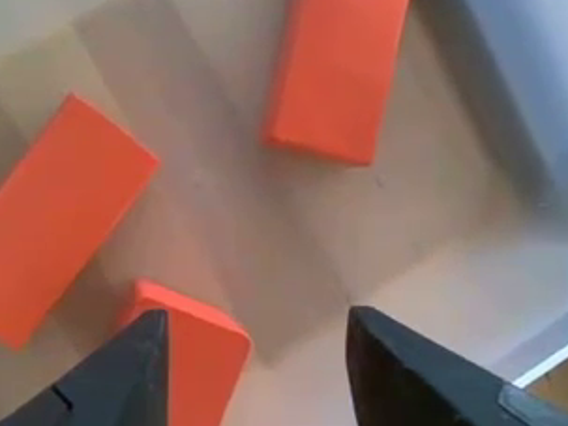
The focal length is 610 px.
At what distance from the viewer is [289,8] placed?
0.597 ft

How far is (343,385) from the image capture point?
0.189 m

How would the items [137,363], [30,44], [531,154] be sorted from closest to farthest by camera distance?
[137,363] → [30,44] → [531,154]

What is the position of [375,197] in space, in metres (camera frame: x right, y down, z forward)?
(0.027, -0.004, 0.191)

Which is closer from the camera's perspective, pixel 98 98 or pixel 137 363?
pixel 137 363

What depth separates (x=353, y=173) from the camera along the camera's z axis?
0.189 metres

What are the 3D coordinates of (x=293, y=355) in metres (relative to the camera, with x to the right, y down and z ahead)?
(0.002, 0.043, 0.184)

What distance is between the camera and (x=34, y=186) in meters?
0.146

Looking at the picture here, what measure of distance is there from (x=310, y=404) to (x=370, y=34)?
10.9cm

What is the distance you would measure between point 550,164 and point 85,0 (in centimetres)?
14.2

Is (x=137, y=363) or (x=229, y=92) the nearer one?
(x=137, y=363)

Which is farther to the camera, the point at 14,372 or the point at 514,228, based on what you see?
the point at 514,228

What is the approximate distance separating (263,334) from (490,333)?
0.246 feet

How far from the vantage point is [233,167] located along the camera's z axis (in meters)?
0.178

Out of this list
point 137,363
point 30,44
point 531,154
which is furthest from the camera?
point 531,154

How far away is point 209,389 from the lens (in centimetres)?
15.5

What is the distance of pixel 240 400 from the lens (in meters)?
0.180

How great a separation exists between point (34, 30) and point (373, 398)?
132mm

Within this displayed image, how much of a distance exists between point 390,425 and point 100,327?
105mm

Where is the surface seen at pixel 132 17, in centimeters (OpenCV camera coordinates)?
(-4.3, -5.5, 16.8)

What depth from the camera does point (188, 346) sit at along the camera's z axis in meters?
0.152

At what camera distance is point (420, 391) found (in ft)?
0.255

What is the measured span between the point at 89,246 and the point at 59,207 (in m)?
0.013
